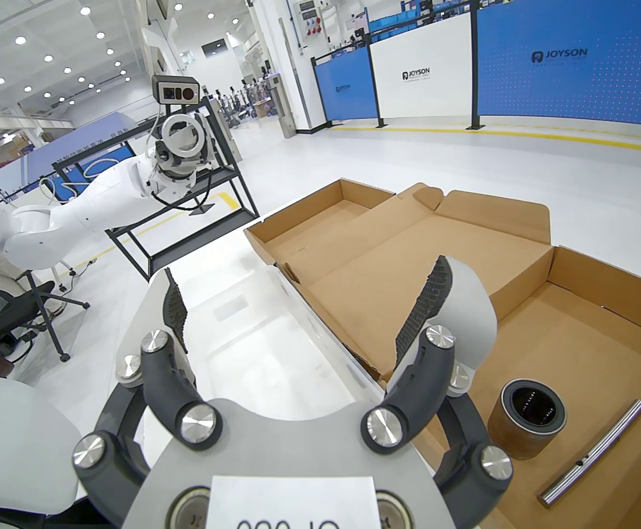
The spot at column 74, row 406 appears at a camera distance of 132.2 cm.
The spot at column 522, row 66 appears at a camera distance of 220.1 cm.
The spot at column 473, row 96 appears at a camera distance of 269.9 cm.
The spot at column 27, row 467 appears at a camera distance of 27.2 cm.
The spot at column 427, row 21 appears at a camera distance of 271.8 cm.
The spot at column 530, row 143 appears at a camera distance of 216.7 cm.
